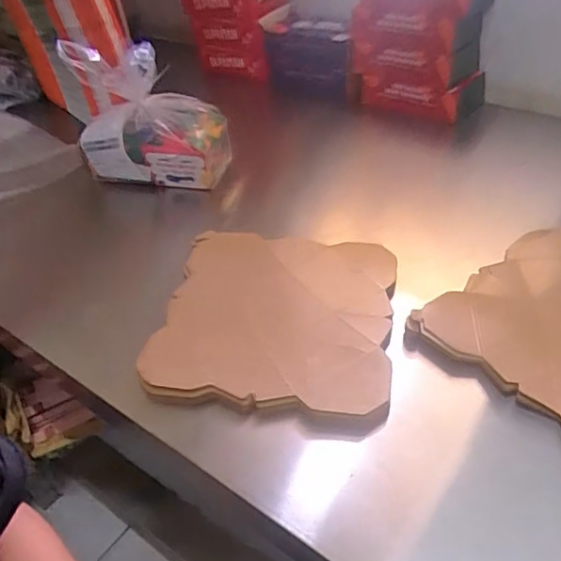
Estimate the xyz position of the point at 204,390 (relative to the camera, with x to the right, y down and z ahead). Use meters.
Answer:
(-0.071, 0.103, 0.513)

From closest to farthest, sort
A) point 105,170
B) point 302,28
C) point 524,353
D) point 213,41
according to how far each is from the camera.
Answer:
point 524,353
point 105,170
point 302,28
point 213,41

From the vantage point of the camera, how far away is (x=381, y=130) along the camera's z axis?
100.7 centimetres

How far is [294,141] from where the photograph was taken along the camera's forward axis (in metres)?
1.16

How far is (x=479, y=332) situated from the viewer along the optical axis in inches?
20.52

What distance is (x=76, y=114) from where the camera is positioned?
1.06m

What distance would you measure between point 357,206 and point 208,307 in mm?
684

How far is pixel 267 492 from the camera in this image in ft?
1.44

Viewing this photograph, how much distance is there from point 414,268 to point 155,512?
758 mm

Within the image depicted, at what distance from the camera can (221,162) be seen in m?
0.81

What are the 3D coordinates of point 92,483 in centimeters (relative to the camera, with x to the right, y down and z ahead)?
(-40.3, 43.5, 116.9)

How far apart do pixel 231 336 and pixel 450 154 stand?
2.112ft

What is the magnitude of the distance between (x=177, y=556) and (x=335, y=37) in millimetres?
1018

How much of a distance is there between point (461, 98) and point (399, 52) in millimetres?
126

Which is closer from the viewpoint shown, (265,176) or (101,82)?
(101,82)

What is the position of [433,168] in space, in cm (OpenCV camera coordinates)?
(29.3, -21.3, 104.3)

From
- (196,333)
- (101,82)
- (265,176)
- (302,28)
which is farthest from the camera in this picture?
(265,176)

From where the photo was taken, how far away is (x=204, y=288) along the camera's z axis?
624 millimetres

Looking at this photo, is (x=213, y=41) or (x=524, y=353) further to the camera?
(x=213, y=41)

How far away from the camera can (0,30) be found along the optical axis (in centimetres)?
123.4

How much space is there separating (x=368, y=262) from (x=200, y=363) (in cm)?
22.6

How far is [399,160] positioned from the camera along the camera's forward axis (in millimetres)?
1059

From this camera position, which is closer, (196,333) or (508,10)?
(196,333)
